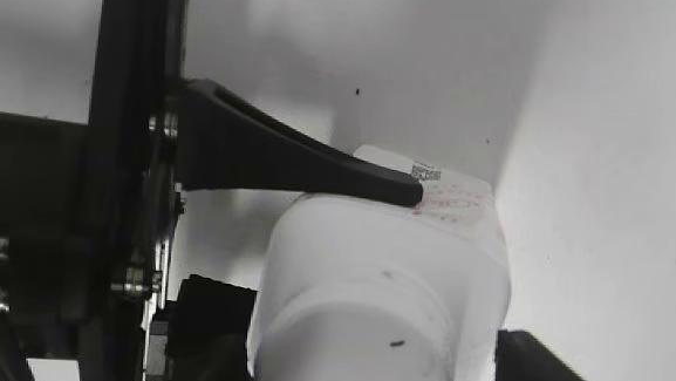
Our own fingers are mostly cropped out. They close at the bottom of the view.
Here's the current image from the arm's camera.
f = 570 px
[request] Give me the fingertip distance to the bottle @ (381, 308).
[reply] 0.8 in
